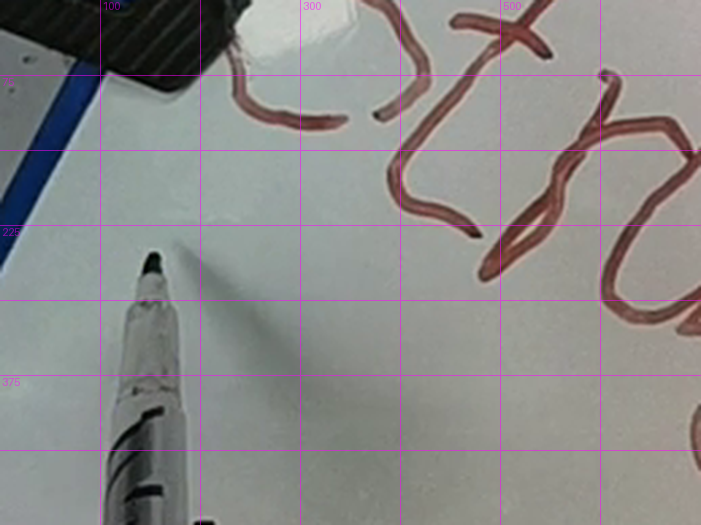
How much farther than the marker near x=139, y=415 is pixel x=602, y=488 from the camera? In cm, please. 5.4
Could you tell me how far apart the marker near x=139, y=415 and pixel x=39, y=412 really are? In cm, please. 6.6
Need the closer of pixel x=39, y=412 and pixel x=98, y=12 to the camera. pixel x=98, y=12
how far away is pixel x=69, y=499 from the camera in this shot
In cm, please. 17.4
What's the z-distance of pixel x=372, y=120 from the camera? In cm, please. 14.8
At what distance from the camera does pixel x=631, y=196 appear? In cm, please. 15.0
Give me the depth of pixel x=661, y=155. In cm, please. 14.8
